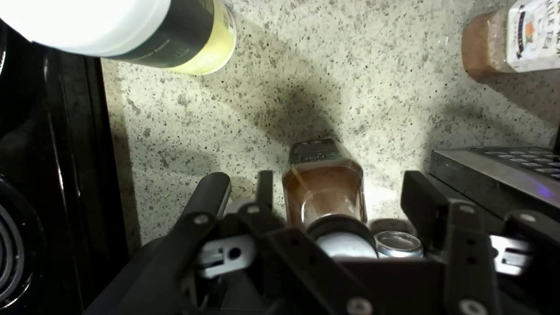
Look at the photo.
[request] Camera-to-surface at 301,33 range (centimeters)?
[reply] Approximately 34.2 cm.
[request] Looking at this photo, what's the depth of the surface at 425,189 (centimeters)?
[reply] Approximately 14.3 cm.
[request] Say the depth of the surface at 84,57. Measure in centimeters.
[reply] Approximately 33.4 cm.
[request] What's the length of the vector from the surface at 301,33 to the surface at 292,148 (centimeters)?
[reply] Approximately 12.4 cm.
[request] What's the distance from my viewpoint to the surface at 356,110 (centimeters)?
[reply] Approximately 35.6 cm.
